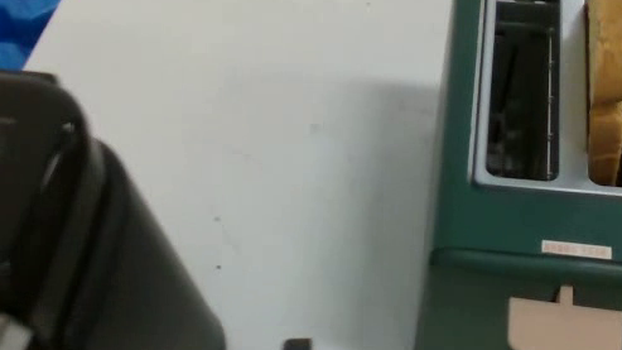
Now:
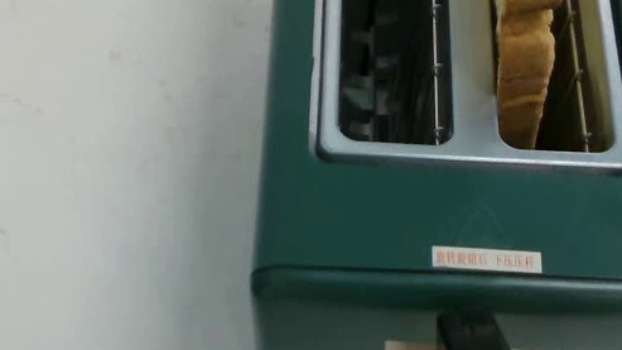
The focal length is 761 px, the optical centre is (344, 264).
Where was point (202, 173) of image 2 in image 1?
[373, 211]
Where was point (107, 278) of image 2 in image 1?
[305, 280]
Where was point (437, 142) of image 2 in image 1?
[547, 180]
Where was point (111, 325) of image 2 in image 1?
[307, 312]
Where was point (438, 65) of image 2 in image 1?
[550, 134]
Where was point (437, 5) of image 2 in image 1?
[551, 96]
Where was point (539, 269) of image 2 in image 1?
[609, 257]
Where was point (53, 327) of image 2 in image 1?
[268, 311]
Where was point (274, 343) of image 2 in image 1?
[435, 305]
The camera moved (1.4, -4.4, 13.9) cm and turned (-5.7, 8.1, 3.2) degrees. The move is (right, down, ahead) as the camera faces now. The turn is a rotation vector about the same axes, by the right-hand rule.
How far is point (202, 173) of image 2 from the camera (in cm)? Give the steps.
Match in image 1: (373, 211)
Lens distortion: small
Corrected for the turn = (373, 211) rotated by (5.7, -8.1, -3.2) degrees = (260, 135)
Parallax in x = 260 - 202 = 58 px
Pixels from centre = 260 - 344 = -84 px
Depth = (focal length * move right - pixels from centre * move ahead) / parallax = (761 * 1.4 - (-84) * 13.9) / 58 = (1065.4 - (-1167.6)) / 58 = 2233 / 58 = 38.5 cm
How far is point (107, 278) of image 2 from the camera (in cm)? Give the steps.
Match in image 1: (305, 280)
Lens distortion: small
Corrected for the turn = (305, 280) rotated by (5.7, -8.1, -3.2) degrees = (194, 209)
Parallax in x = 194 - 107 = 87 px
Pixels from centre = 194 - 344 = -150 px
Depth = (focal length * move right - pixels from centre * move ahead) / parallax = (761 * 1.4 - (-150) * 13.9) / 87 = (1065.4 - (-2085)) / 87 = 3150.4 / 87 = 36.2 cm
